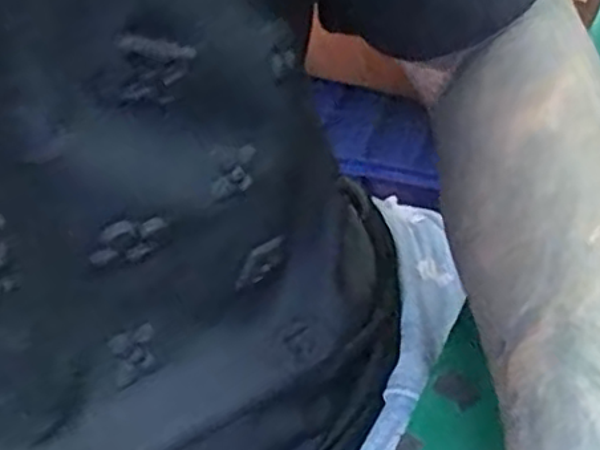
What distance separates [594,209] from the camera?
24.5 centimetres

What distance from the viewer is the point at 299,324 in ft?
1.18

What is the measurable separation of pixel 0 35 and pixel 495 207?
0.15 meters

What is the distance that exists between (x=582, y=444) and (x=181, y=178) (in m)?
0.16

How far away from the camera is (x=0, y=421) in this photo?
25.5 cm

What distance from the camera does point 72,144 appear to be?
0.794 feet

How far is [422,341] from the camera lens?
17.24 inches

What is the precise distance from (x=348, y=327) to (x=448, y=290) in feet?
0.46

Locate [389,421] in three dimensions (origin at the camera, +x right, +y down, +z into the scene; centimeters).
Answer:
(5.1, 10.9, 41.3)

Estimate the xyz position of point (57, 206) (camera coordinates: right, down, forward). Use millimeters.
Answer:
(-67, -4, 249)

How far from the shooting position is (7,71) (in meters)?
0.21

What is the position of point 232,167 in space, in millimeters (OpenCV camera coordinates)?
(-21, -19, 288)

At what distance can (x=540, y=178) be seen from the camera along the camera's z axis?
0.25 meters

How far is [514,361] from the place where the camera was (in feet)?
0.77

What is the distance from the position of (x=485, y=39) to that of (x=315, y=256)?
14.7 centimetres

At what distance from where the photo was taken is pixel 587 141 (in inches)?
10.16
